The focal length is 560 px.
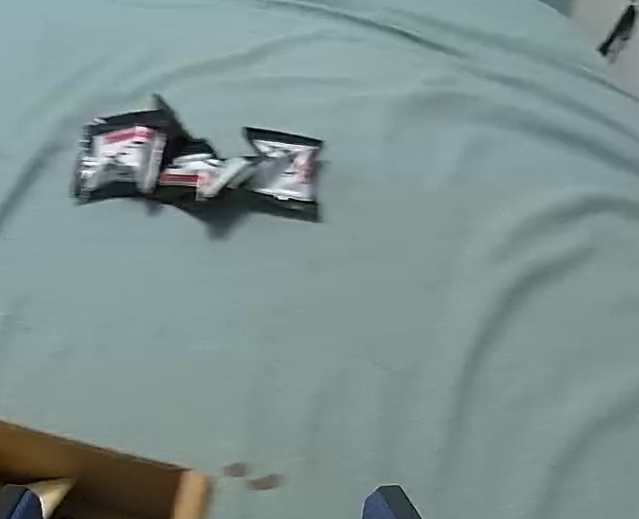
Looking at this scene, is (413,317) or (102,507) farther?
(413,317)

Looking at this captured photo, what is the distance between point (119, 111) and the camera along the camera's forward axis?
0.426 m

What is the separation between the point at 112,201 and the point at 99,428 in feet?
0.541

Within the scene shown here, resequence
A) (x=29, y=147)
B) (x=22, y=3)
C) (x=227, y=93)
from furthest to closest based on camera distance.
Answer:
(x=22, y=3), (x=227, y=93), (x=29, y=147)

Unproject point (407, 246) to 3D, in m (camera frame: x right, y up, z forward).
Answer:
(0.058, 0.010, 0.366)

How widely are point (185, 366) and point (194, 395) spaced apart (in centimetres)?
1.8

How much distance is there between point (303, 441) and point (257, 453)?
0.93 inches

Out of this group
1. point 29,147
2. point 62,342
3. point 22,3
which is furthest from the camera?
point 22,3

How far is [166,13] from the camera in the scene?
0.587m

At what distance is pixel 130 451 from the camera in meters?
0.241

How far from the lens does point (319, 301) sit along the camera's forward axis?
1.058ft

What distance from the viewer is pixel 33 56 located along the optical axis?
495 mm

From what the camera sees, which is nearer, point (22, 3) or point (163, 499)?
point (163, 499)

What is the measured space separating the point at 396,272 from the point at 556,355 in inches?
4.52

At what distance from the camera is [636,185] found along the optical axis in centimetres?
48.7

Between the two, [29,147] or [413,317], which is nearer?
[413,317]

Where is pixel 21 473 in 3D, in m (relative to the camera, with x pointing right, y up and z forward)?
(-0.121, -0.087, 0.193)

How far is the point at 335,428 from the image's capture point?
268mm

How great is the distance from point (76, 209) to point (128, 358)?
0.413 feet

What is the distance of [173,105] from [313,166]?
0.445 ft

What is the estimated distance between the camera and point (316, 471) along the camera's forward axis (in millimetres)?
251

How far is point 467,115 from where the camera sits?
501 millimetres

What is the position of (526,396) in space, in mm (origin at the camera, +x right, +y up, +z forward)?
(122, -73, 301)
